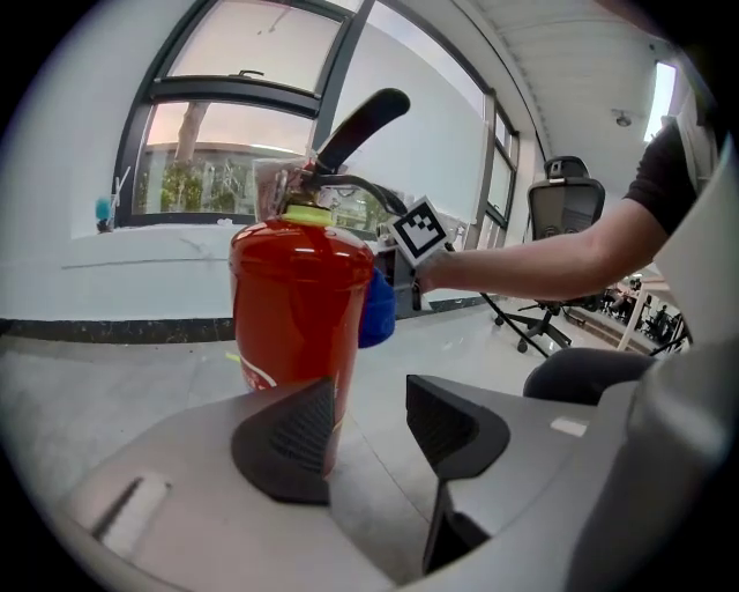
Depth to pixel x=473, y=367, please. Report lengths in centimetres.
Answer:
64.4 cm
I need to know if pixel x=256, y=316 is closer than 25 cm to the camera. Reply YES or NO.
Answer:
YES
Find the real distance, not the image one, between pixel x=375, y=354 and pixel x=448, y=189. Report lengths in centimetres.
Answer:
150.2 cm
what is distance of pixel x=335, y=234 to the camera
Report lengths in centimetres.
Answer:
12.7 cm
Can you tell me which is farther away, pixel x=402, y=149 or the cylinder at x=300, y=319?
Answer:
pixel x=402, y=149
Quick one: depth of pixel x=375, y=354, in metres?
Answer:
0.640 m
